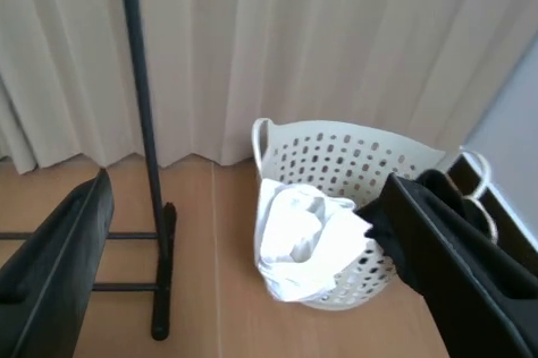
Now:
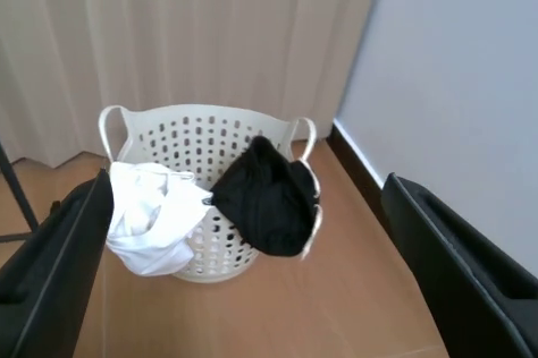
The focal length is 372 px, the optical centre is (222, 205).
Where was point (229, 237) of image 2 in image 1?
[372, 270]
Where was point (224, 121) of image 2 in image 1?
[360, 142]
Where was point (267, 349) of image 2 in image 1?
out of view
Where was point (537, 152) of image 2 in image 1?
out of view
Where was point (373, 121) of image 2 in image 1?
[518, 157]
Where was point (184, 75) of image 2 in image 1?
[315, 88]
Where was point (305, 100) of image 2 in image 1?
[434, 124]
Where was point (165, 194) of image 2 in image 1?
[322, 220]
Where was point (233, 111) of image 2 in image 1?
[374, 132]
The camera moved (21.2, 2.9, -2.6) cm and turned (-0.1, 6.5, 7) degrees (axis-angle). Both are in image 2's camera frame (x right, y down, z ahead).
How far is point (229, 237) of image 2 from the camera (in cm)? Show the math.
In image 1: (372, 270)
Lens distortion: small
Corrected for the turn = (372, 270) rotated by (0.1, -6.5, -7) degrees = (331, 251)
Shift in x = 331 − 229 = 102 px
Pixels from centre = 331 − 222 = 109 px
Depth = (focal length × move right − pixels from centre × move ahead) ÷ shift = (372 × 21.2 − 109 × (-2.6)) ÷ 102 = (7886.4 − (-283.4)) ÷ 102 = 8169.8 ÷ 102 = 80.1 cm
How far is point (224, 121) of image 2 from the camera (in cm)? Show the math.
In image 1: (360, 142)
Lens distortion: small
Corrected for the turn = (360, 142) rotated by (0.1, -6.5, -7) degrees = (306, 130)
Shift in x = 306 − 224 = 82 px
Pixels from centre = 306 − 222 = 84 px
Depth = (focal length × move right − pixels from centre × move ahead) ÷ shift = (372 × 21.2 − 84 × (-2.6)) ÷ 82 = (7886.4 − (-218.4)) ÷ 82 = 8104.8 ÷ 82 = 98.8 cm
